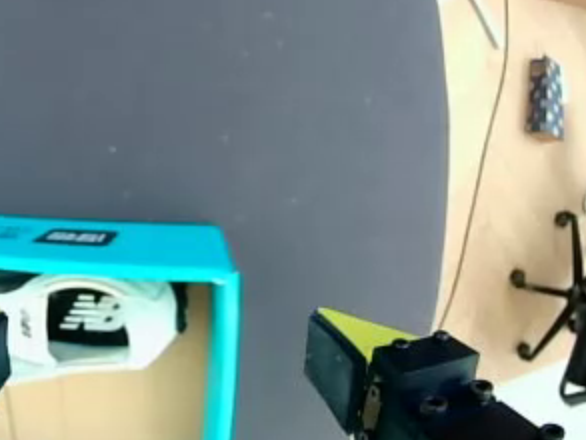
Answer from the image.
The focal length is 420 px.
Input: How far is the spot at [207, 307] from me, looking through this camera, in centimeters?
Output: It's roughly 38.0 centimetres from the lens.
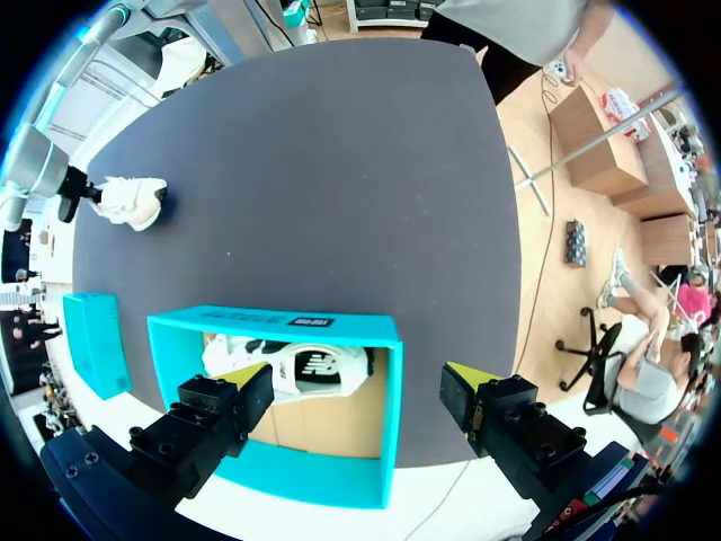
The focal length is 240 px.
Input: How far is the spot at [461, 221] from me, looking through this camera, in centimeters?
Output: It's roughly 35.8 centimetres from the lens.
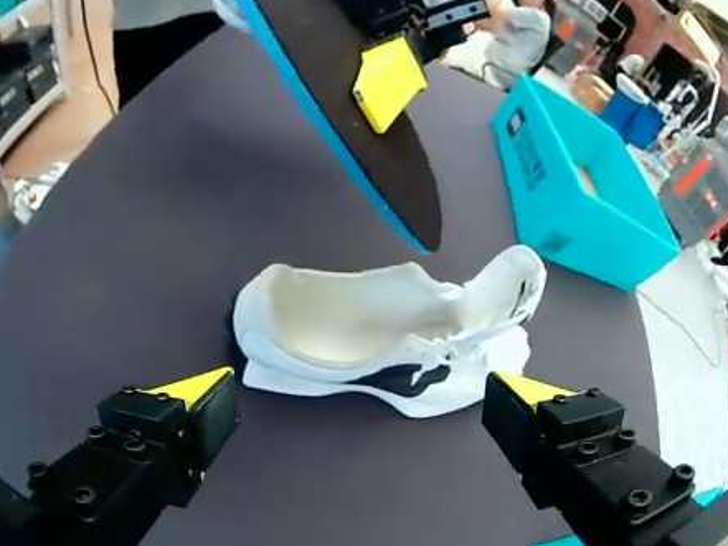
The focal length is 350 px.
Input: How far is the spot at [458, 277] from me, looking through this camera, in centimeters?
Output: It's roughly 41.6 centimetres from the lens.
